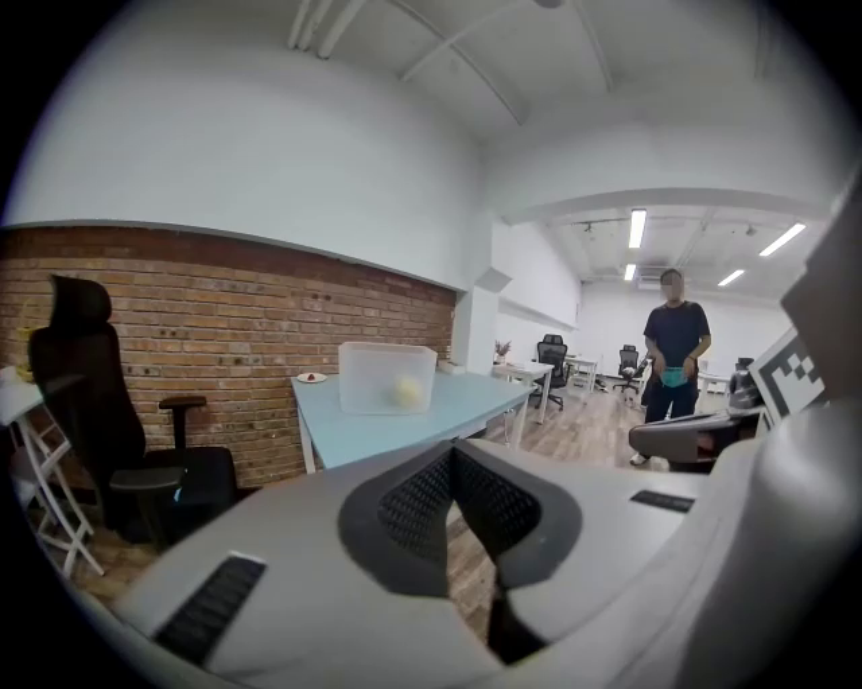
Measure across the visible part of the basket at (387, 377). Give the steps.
Actual size ~ 33.0 cm
Edge pixels: (338, 378), (434, 378)
Size in pixels = 434 - 338 = 96 px
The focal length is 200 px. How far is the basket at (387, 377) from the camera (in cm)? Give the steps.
Distance from the camera = focal length * actual size / size in pixels = 200 * 33.0 / 96 = 68.8 cm
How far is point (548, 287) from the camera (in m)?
3.00
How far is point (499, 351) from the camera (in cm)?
209.2
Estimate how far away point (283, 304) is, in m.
0.86
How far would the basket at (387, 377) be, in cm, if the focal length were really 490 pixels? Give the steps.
Distance from the camera = focal length * actual size / size in pixels = 490 * 33.0 / 96 = 168.4 cm
